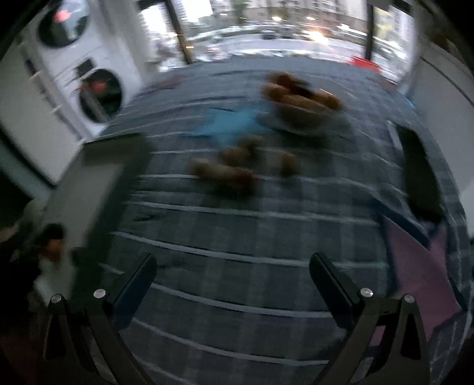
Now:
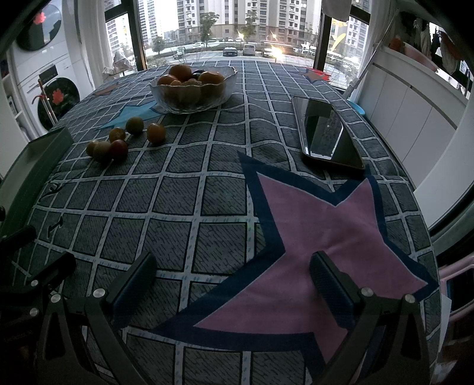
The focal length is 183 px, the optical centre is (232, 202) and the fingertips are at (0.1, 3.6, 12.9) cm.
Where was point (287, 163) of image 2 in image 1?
[402, 209]
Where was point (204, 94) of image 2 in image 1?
[323, 117]
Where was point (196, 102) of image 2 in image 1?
[314, 123]
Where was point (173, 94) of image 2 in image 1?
[291, 114]
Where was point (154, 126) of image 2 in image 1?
[287, 155]
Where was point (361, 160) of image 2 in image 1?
[441, 201]
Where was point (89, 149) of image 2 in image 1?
[195, 170]
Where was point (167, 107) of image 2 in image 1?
[282, 124]
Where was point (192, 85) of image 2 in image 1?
[319, 109]
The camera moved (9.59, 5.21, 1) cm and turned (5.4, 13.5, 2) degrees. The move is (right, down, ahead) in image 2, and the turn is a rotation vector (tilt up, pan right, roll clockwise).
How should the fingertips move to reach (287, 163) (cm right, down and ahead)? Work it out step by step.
Same point in image 1: (402, 209)
Lens distortion: large, but it mostly cancels out here
With the camera's turn undone = (402, 209) rotated by (-5.4, -13.5, -2) degrees = (336, 220)
Parallax in y = 220 - 163 = 57 px
Pixels from centre = 220 - 202 = 18 px
Depth = (focal length * move down - pixels from centre * move ahead) / parallax = (183 * 5.21 - 18 * 1) / 57 = (953.43 - 18) / 57 = 935.43 / 57 = 16.4 cm
Right of the camera ≈ 5.2 cm
Down from the camera ≈ -3.7 cm
From the fingertips = (right, down, depth) - fingertips = (5.2, -3.7, 16.4) - (0.1, 3.6, 12.9) = (5.1, -7.3, 3.5) cm
Would the fingertips close on that exact spot? no
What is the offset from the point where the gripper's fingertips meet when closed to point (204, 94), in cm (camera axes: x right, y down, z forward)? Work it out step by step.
Same point in image 1: (323, 117)
Lens distortion: too large to triangulate
Depth by eye ≈ 19.4 cm
Right of the camera ≈ -3.4 cm
Down from the camera ≈ -13.2 cm
From the fingertips = (right, down, depth) - fingertips = (-3.4, -13.2, 19.4) - (0.1, 3.6, 12.9) = (-3.5, -16.8, 6.5) cm
Would the fingertips close on that exact spot? no
